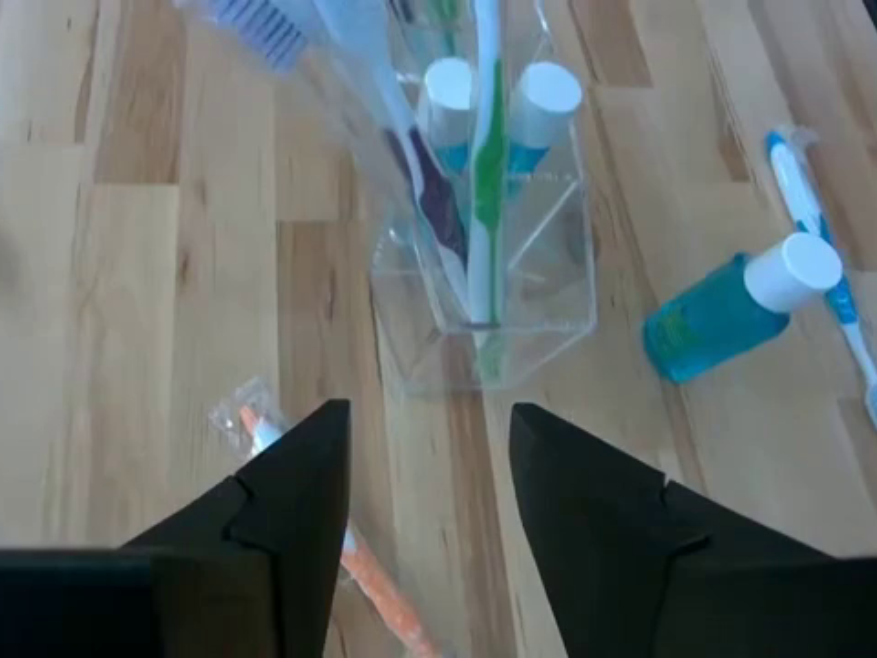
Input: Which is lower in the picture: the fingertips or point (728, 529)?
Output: point (728, 529)
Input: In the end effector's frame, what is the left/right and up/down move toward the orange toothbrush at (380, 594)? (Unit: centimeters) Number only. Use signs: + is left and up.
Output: [+1.3, -11.7]
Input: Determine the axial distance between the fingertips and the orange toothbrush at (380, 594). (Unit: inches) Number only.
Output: 3.3
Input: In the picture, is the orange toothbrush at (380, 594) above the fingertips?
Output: no
